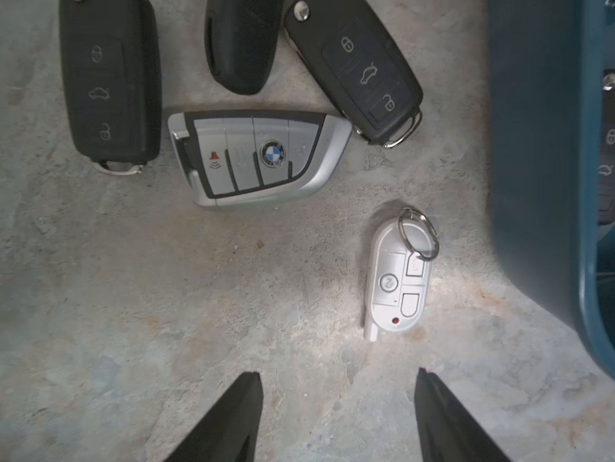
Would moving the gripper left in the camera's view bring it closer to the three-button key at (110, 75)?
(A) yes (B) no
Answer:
A
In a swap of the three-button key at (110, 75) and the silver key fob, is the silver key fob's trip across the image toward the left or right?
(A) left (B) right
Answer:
A
